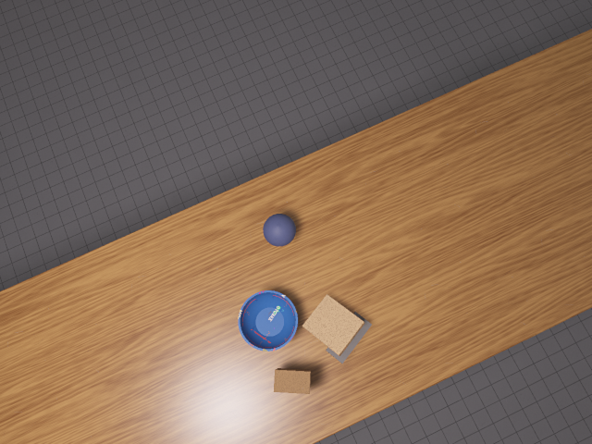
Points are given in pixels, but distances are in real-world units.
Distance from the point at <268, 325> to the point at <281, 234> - 18.3 cm
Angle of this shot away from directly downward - 14 deg
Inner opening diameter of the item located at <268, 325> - 10.6 cm
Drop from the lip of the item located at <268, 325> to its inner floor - 4.7 cm
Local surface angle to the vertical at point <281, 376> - 90 deg
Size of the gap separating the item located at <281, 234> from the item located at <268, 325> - 9.1 cm
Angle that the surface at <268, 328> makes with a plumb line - 90 deg
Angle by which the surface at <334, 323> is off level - 15 deg
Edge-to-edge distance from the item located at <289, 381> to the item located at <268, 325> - 3.3 cm
